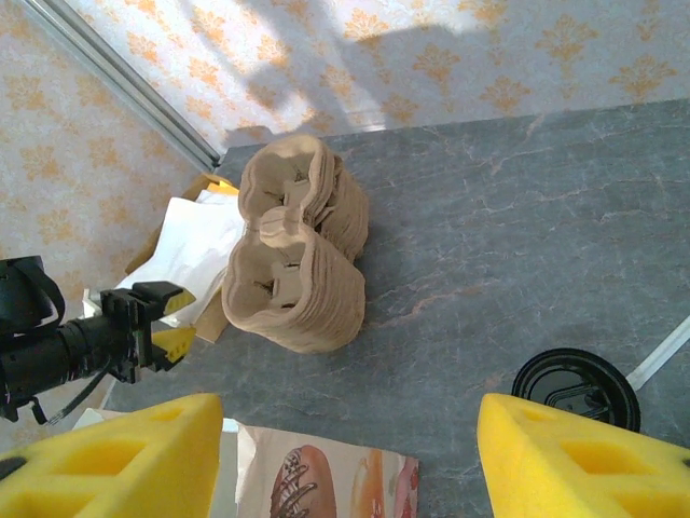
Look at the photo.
Point (18,338) sits 14.4 in from the camera.
Weighing point (372,246) against point (552,499) for camera distance, the nearer is point (552,499).
The direct distance between point (372,246) and point (223,360) works out to 9.9 in.
